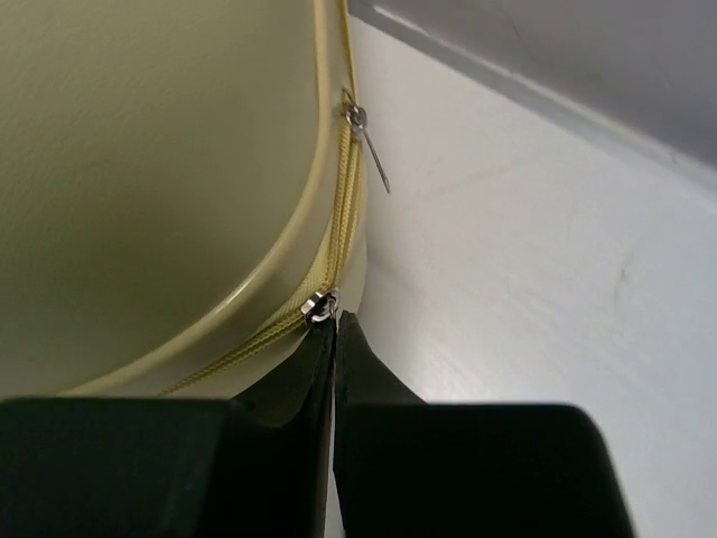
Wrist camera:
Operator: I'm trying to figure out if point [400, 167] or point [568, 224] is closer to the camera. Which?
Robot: point [568, 224]
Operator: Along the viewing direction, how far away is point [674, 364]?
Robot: about 20.4 centimetres
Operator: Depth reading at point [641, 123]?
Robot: about 27.3 centimetres
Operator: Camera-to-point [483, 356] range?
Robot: about 22.1 centimetres
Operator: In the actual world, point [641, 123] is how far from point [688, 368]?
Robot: about 15.7 centimetres
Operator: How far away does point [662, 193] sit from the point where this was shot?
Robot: about 24.3 centimetres
